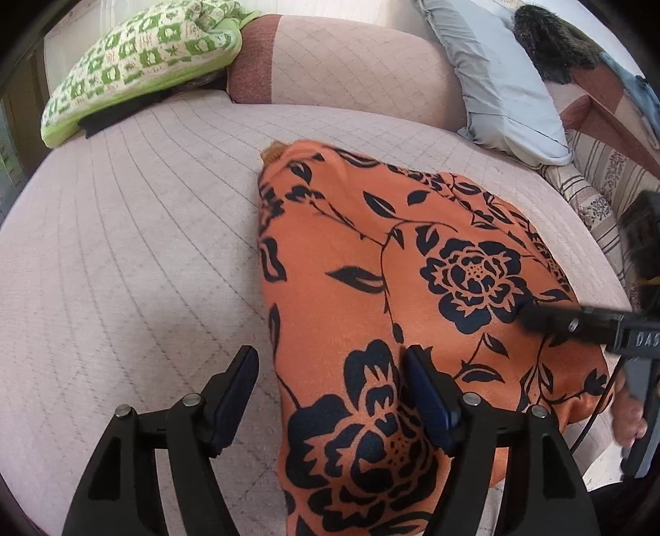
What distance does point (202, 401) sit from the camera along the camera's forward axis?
7.2 centimetres

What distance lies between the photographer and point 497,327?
0.12 meters

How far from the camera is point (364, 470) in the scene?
0.244ft

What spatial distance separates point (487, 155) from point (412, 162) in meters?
0.25

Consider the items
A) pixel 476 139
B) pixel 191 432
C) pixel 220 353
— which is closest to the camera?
pixel 191 432

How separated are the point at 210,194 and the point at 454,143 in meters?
0.44

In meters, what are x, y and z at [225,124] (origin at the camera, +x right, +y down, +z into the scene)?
(-0.162, -0.247, 0.315)

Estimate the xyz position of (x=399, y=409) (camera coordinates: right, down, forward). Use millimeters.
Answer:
(29, 52, 92)

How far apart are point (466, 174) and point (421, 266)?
287 millimetres

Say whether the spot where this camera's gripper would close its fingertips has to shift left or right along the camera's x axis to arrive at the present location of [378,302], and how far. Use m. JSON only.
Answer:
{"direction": "right", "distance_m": 0.023}

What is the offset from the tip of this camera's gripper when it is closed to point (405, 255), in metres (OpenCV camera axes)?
(0.046, -0.051, 0.018)

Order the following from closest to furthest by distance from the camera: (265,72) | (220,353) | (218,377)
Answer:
1. (218,377)
2. (220,353)
3. (265,72)

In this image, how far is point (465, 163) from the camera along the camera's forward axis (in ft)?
1.16

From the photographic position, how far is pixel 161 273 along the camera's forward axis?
0.546ft

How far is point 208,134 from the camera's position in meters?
0.29

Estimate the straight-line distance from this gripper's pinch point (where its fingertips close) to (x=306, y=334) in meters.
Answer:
0.04

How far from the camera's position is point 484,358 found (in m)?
0.12

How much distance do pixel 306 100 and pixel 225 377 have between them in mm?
526

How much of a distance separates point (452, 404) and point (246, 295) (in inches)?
5.63

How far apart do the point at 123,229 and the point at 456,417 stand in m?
0.28

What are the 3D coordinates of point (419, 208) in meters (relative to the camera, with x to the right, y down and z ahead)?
(0.066, -0.056, 0.174)

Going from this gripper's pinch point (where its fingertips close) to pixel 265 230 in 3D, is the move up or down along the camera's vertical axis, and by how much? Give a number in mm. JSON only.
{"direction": "up", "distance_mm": 64}

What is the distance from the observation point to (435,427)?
7.2 centimetres

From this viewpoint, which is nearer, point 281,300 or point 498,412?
point 498,412

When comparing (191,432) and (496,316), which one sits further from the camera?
(496,316)

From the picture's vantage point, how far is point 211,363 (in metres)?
0.14
